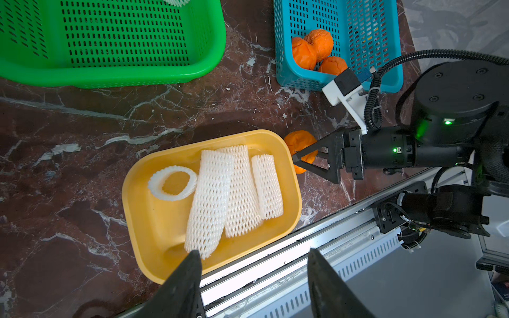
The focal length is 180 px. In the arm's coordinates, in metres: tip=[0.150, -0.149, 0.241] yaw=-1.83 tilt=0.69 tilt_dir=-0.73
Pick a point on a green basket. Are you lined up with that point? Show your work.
Green basket: pixel (99, 43)
Going straight down, the gripper lands at: (212, 213)
Error right in the picture ≈ -0.171 m
Error up in the picture ≈ 0.244 m
Picture right, in the arm's axes = (cos(yaw), sin(yaw)) = (cos(-1.83), sin(-1.83)) = (-0.256, -0.967)
Picture up, in the arm's axes = (-sin(yaw), cos(yaw)) = (0.967, -0.256)
Move = error right × picture right + error up × picture up = -0.171 × (-0.256, -0.967) + 0.244 × (0.967, -0.256) = (0.280, 0.103) m
Goal = tip + move = (0.150, -0.149) + (0.280, 0.103) = (0.430, -0.046) m
Length of the move = √(0.280² + 0.103²) = 0.298 m
Lined up (within 0.02 m)? 0.298 ≥ 0.02, so no
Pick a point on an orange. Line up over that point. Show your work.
Orange: pixel (299, 139)
Going straight down, the gripper lands at: (212, 213)
Error right in the picture ≈ 0.156 m
Error up in the picture ≈ 0.113 m
Picture right, in the arm's axes = (cos(yaw), sin(yaw)) = (cos(-1.83), sin(-1.83)) = (-0.256, -0.967)
Picture up, in the arm's axes = (-sin(yaw), cos(yaw)) = (0.967, -0.256)
Move = error right × picture right + error up × picture up = 0.156 × (-0.256, -0.967) + 0.113 × (0.967, -0.256) = (0.069, -0.180) m
Goal = tip + move = (0.150, -0.149) + (0.069, -0.180) = (0.219, -0.329) m
Length of the move = √(0.069² + (-0.180)²) = 0.193 m
Lined up before the move (within 0.02 m)? 0.193 ≥ 0.02, so no
